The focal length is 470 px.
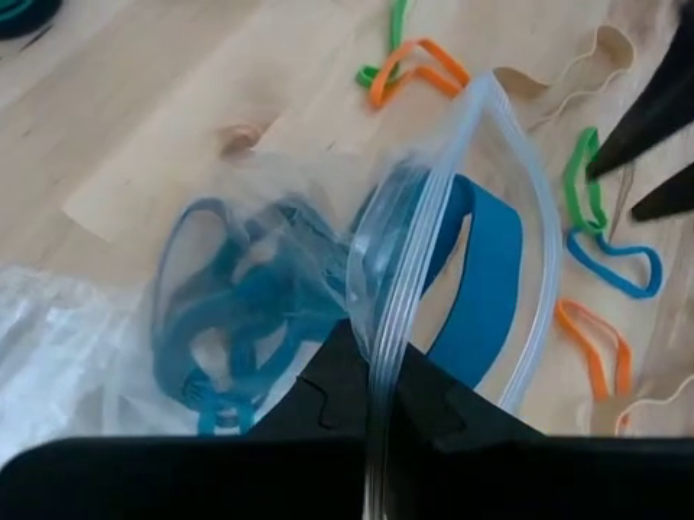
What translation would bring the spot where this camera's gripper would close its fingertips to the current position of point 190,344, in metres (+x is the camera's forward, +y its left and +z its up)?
(0.078, 0.069, -0.014)

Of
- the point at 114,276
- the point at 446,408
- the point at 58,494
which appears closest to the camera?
the point at 58,494

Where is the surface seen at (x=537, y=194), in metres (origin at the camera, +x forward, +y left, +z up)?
(0.280, -0.111, 0.038)

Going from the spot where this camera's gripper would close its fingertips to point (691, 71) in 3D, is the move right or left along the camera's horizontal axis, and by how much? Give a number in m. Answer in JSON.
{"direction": "right", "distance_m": 0.127}

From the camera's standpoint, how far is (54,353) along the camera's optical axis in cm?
16.9

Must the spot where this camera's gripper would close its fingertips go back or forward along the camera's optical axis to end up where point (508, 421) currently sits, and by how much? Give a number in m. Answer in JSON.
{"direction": "back", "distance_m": 0.045}

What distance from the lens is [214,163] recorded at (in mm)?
213

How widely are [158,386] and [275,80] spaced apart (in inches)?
6.17

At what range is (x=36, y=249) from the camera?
0.177m

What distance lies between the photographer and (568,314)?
27.0 cm

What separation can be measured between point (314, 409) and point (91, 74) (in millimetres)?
204

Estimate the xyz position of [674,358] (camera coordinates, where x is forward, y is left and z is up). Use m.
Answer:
(0.293, -0.200, -0.061)

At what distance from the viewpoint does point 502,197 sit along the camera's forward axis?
275 millimetres

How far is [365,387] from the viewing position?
0.241 ft

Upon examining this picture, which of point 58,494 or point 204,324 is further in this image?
point 204,324

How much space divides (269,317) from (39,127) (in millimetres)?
125

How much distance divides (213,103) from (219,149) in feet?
0.079

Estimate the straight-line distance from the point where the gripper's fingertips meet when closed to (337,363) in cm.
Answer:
2.9

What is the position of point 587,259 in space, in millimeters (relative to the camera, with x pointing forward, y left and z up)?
(282, -141, 0)

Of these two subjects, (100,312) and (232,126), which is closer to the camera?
(100,312)

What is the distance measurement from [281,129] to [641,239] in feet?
0.787

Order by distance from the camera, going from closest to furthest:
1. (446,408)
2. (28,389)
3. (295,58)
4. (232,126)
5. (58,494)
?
(58,494) → (446,408) → (28,389) → (232,126) → (295,58)

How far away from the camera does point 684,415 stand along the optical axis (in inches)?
11.14

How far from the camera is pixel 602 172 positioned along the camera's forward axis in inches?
8.96

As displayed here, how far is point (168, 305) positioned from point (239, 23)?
0.149 m

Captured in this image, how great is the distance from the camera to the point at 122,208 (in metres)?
0.193
